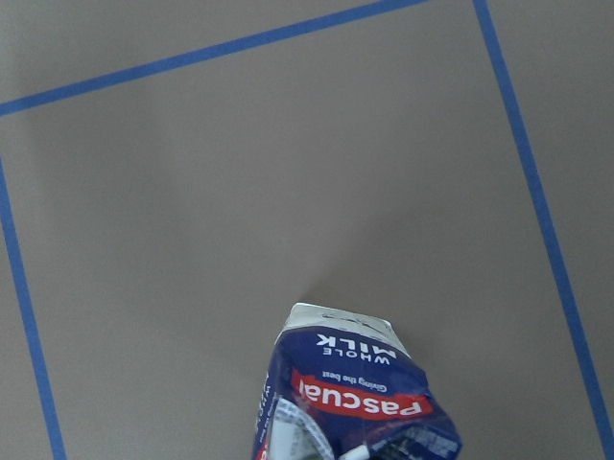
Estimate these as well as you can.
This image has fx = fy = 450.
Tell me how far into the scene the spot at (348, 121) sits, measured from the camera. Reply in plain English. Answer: Relative to the camera, the spot at (348, 121) sits at a depth of 13.6 inches.
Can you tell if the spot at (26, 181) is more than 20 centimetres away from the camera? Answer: Yes.
